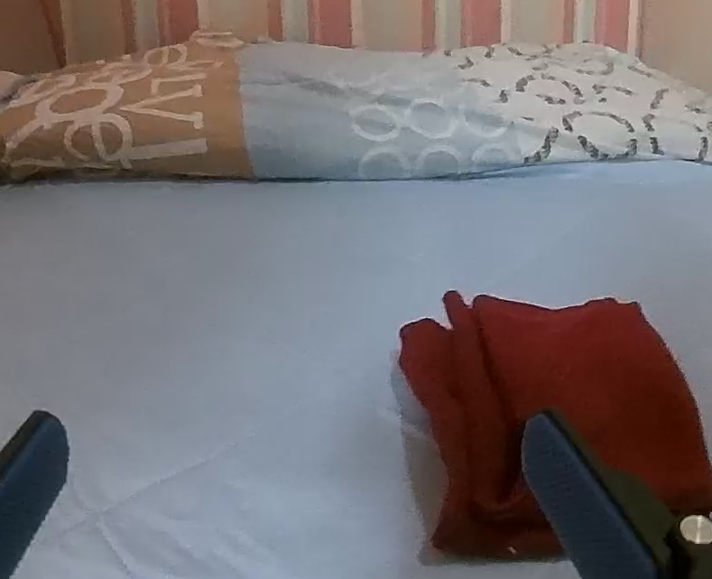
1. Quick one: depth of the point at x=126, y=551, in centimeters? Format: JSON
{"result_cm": 33.0}
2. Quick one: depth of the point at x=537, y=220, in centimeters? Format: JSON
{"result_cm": 82.5}
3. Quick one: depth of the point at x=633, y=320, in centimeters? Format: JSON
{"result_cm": 47.4}
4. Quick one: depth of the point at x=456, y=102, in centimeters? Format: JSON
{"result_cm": 97.9}
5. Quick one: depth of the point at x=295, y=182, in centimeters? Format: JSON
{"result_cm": 95.9}
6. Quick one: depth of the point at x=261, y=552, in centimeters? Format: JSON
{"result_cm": 34.4}
